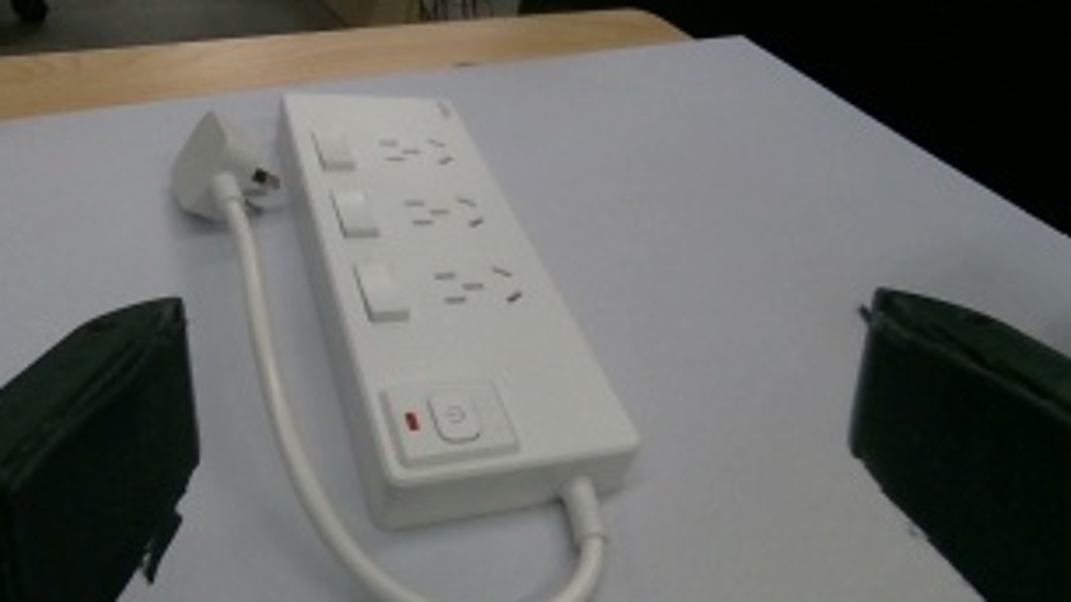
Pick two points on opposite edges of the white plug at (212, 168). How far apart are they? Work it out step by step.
Physical span ≈ 3.8 cm
Edges: (175, 190), (254, 144)
Span in pixels = √((254 - 175)² + (190 - 144)²) = 91 px
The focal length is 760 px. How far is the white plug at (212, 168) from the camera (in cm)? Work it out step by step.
Distance from the camera = focal length · physical span / span in pixels = 760 · 3.8 / 91 = 31.7 cm
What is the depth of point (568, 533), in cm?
24.0
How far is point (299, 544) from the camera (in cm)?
22.0
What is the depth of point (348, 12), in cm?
198.8
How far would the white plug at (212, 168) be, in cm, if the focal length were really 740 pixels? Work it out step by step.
Distance from the camera = focal length · physical span / span in pixels = 740 · 3.8 / 91 = 30.9 cm
